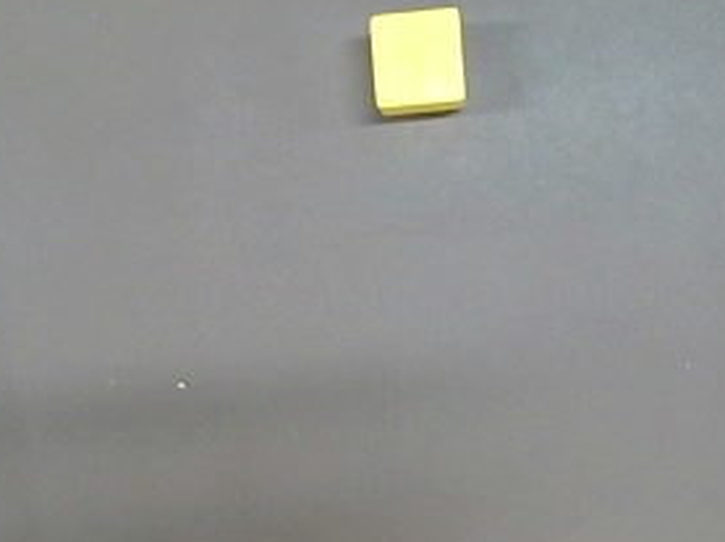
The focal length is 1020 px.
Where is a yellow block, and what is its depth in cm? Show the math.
Pixel: (414, 48)
Edges: (414, 10), (423, 114)
Size in the image = √((423 − 414)² + (114 − 10)²) = 104 px
True size ≈ 5.6 cm
Distance from the camera = focal length × true size / size in the image = 1020 × 5.6 / 104 = 54.9 cm
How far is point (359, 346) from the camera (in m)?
0.627
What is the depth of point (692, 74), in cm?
58.9
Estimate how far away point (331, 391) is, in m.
0.632
